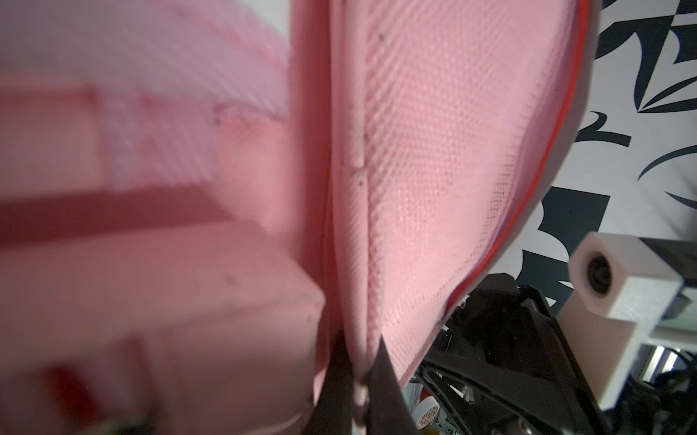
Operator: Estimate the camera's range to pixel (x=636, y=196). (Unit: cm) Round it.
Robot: roughly 51 cm
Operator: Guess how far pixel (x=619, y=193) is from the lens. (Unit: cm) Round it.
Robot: roughly 53 cm
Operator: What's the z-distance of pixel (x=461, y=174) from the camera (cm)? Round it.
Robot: roughly 8 cm
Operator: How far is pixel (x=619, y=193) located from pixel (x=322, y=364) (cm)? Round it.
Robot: roughly 73 cm
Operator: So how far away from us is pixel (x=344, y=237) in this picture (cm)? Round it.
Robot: roughly 6 cm
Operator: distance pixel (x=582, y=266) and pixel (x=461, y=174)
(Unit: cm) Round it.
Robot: roughly 10 cm
